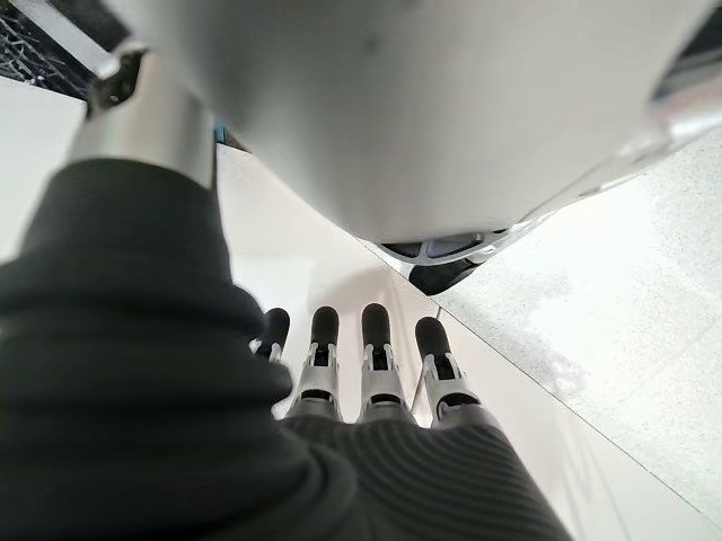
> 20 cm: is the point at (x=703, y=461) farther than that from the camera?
Yes.
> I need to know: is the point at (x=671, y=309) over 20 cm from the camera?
Yes.
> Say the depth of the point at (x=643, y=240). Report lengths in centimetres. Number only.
51.8
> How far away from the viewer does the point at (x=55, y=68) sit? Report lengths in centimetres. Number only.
59.2
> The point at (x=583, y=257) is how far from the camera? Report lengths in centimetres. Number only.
54.2
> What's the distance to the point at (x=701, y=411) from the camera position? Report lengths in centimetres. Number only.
50.4
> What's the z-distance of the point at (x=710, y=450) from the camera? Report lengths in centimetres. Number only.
50.1
